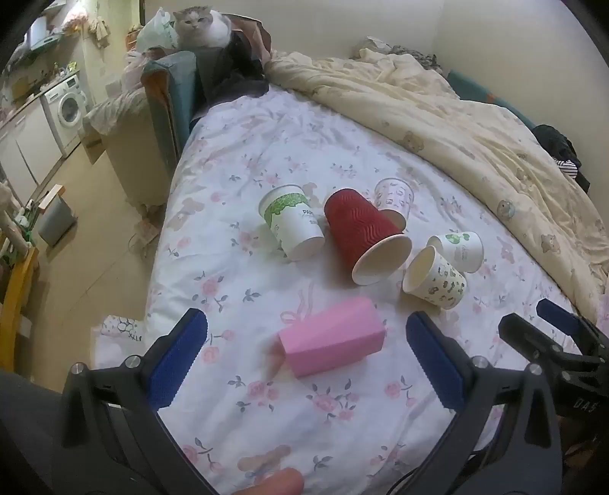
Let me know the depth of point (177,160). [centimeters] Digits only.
46.6
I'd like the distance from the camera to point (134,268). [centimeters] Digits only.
75.7
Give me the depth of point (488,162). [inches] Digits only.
18.7
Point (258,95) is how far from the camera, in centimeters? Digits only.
66.0
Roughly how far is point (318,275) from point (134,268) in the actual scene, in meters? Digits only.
0.845
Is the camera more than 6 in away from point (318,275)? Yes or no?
yes
